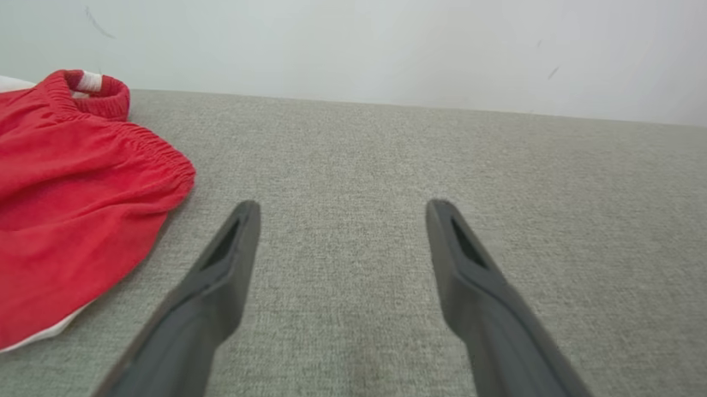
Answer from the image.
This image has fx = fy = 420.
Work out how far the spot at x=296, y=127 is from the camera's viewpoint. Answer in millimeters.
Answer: 294
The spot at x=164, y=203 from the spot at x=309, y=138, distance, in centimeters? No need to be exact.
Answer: 12
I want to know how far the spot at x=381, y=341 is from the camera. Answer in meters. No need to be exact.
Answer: 0.16
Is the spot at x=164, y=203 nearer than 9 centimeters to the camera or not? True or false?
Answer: false
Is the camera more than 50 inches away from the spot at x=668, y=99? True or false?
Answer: false
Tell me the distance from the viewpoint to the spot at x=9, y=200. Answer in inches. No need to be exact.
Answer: 6
